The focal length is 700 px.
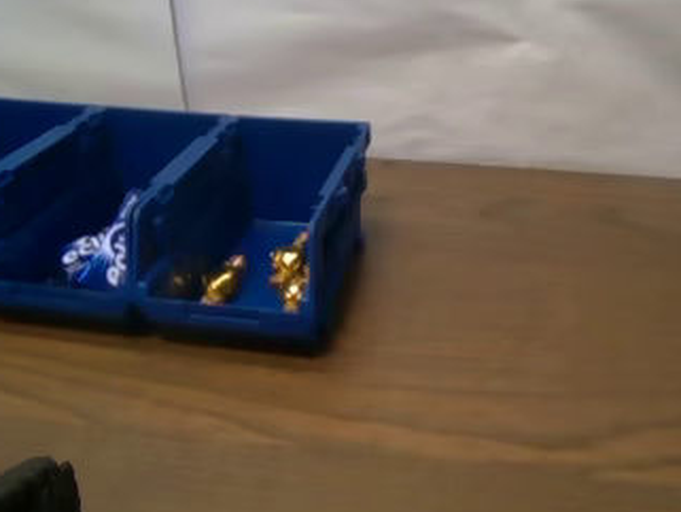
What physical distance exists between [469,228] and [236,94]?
0.24 m

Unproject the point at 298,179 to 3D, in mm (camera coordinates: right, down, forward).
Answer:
(-28, -54, 494)

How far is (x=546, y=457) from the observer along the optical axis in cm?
31.7

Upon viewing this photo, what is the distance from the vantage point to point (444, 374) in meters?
0.37

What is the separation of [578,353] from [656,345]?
1.89 inches

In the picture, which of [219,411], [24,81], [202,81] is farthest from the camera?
[24,81]

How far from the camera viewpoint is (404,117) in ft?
1.91

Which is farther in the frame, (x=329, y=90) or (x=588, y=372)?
(x=329, y=90)

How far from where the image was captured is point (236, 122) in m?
0.47

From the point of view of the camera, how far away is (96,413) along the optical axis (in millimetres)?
357

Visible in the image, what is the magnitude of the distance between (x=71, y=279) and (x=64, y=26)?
0.28 m

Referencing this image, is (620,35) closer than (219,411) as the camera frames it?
No

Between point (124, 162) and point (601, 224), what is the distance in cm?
35.3

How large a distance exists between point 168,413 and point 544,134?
373 mm

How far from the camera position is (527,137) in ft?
1.86

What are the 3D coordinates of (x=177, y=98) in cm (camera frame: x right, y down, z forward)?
(-14.0, -13.6, 61.8)

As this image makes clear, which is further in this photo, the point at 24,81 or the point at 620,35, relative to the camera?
the point at 24,81

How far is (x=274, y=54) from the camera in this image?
578 millimetres

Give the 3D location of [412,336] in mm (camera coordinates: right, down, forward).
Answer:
(43, 47, 400)

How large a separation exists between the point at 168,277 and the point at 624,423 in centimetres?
25.4

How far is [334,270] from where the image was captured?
0.39 m

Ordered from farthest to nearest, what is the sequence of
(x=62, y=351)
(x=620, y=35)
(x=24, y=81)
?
(x=24, y=81)
(x=620, y=35)
(x=62, y=351)

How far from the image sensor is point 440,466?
1.039ft
